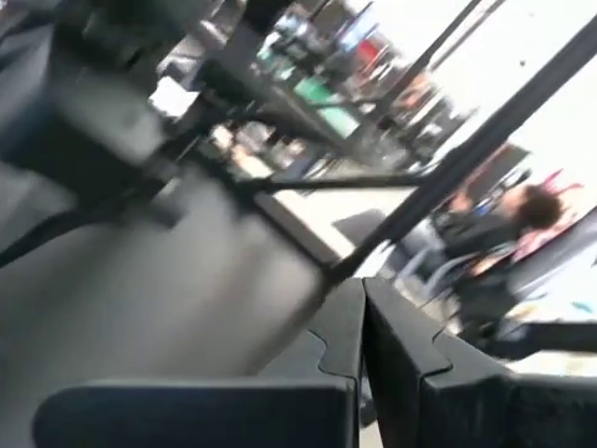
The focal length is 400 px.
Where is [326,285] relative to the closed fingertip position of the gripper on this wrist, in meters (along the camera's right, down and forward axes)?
(0.028, 0.079, 0.536)

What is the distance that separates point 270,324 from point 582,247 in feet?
11.14

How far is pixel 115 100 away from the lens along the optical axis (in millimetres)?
175

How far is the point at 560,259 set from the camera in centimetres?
307.2

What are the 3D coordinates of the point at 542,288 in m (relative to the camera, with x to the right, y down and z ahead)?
(1.942, 0.508, 3.039)

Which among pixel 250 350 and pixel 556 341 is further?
pixel 556 341

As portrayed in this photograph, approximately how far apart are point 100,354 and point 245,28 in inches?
16.67

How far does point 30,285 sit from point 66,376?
81 mm

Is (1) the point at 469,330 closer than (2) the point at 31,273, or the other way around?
(2) the point at 31,273

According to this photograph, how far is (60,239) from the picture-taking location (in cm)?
37.5

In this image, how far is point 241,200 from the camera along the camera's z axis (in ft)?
2.18

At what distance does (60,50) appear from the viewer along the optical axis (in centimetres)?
16.8

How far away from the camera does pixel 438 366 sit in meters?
0.06

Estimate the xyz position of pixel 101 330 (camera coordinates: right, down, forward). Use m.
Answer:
(-0.157, 0.086, 0.334)

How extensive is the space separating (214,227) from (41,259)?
0.23 m

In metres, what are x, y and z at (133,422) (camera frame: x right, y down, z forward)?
(-0.014, 0.017, 0.035)

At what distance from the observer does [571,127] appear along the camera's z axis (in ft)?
10.04

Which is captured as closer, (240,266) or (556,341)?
(240,266)

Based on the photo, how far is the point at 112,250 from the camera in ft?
1.32

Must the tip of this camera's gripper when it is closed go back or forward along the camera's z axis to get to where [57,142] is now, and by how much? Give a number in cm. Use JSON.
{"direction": "forward", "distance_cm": 5.1}

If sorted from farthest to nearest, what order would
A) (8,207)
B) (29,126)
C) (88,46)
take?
(8,207)
(88,46)
(29,126)

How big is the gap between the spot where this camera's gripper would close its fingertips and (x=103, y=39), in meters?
0.17

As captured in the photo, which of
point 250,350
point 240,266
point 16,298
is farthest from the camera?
point 240,266

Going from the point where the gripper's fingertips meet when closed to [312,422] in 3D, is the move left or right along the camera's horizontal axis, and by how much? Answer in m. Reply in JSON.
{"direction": "left", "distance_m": 0.017}

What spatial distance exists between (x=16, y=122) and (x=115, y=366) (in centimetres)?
22.5

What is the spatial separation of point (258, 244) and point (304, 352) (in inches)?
21.09

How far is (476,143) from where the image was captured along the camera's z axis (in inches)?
22.47
